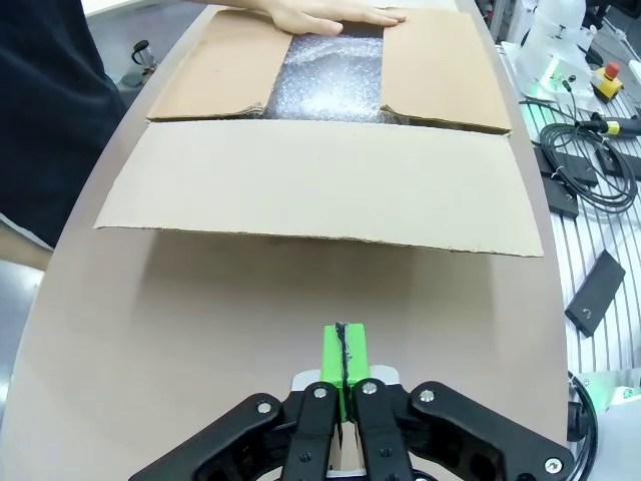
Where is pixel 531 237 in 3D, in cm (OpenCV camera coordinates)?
(14.5, -0.5, 21.8)

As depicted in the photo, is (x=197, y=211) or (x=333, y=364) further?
(x=197, y=211)

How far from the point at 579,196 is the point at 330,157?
0.539m

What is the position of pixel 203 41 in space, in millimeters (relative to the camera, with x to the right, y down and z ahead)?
(-145, -257, 393)

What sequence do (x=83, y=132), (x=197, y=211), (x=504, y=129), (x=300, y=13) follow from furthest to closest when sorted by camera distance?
(x=83, y=132) > (x=300, y=13) > (x=504, y=129) > (x=197, y=211)

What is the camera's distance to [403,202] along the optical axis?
9.44 inches

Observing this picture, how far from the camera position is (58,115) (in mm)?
377

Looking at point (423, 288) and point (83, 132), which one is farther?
point (83, 132)

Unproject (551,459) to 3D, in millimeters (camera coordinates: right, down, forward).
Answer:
(56, 51, 63)

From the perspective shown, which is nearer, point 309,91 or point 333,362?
point 333,362

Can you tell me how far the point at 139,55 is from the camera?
131.6 centimetres

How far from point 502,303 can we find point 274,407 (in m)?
0.293

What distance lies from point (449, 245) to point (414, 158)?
83 millimetres

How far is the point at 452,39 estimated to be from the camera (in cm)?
36.1

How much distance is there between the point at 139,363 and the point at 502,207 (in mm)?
346

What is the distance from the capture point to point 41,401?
0.952ft

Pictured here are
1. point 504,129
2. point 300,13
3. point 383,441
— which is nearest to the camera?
point 383,441

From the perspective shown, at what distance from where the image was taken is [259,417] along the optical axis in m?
0.093

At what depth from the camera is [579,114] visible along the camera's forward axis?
63.9 centimetres

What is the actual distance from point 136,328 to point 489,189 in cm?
34.5

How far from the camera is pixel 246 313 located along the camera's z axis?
33.2cm

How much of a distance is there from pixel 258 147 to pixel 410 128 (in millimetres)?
127

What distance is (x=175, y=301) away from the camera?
0.342 meters
